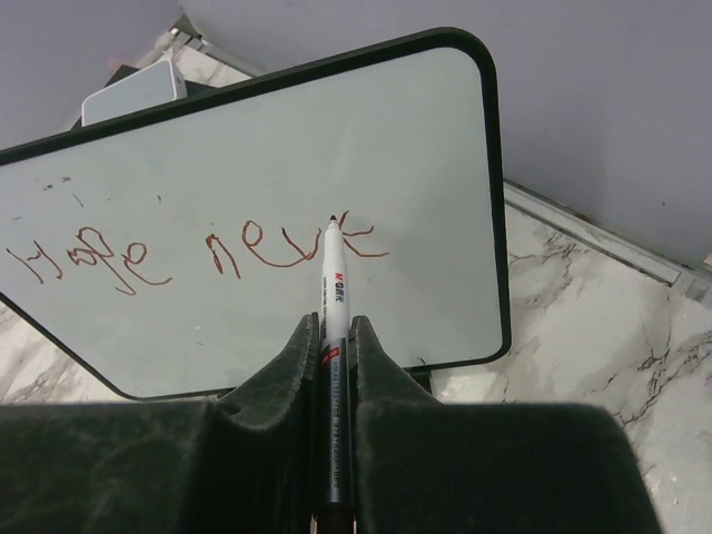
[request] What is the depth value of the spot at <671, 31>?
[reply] 0.218 metres
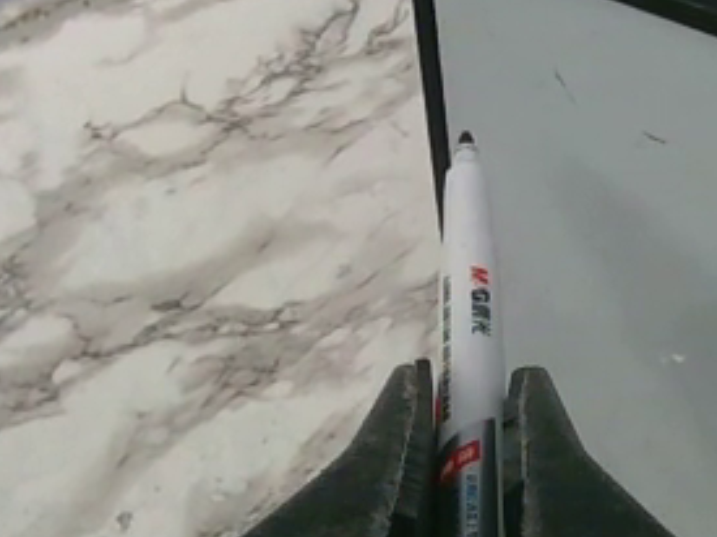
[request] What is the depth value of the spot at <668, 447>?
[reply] 0.251 metres
